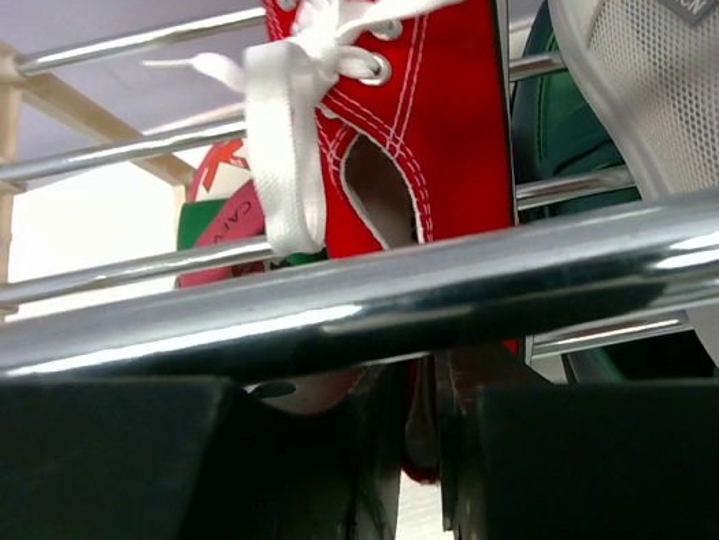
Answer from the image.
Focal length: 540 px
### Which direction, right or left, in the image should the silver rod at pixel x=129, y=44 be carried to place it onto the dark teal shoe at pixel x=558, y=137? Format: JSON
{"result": "right"}

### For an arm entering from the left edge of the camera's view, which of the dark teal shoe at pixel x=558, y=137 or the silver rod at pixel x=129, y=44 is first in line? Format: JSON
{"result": "the silver rod"}

